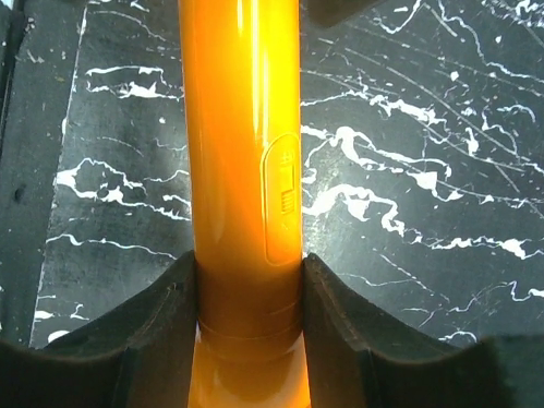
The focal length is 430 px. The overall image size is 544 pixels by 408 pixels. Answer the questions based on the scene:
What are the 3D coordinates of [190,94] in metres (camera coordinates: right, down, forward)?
(-0.022, -0.029, 0.113)

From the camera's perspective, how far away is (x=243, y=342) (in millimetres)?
125

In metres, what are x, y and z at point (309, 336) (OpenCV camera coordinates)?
(0.011, 0.038, 0.124)

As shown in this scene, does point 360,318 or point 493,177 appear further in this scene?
point 493,177

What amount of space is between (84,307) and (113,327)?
0.201m

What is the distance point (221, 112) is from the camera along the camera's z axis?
0.359 feet

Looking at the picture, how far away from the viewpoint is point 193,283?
4.85 inches

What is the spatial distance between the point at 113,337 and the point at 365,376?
0.146 feet

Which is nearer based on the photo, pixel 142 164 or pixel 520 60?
pixel 142 164

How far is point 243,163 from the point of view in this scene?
11.2cm

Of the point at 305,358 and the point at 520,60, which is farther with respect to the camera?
the point at 520,60

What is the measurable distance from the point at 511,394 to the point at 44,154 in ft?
0.860

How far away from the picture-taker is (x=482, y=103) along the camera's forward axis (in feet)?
1.102

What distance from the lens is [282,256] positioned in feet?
0.403

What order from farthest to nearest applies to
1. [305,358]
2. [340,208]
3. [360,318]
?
[340,208] > [305,358] > [360,318]

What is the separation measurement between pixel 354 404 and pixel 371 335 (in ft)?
0.046

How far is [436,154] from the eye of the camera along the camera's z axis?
32.8 centimetres

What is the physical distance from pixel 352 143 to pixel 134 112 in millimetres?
148

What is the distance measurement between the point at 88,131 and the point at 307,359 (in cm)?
19.0

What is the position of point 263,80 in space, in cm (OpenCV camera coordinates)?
(-0.2, -3.1, 10.9)

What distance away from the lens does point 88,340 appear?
73 millimetres

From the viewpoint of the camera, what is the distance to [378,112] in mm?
307

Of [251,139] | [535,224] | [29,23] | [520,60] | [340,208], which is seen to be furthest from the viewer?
[535,224]
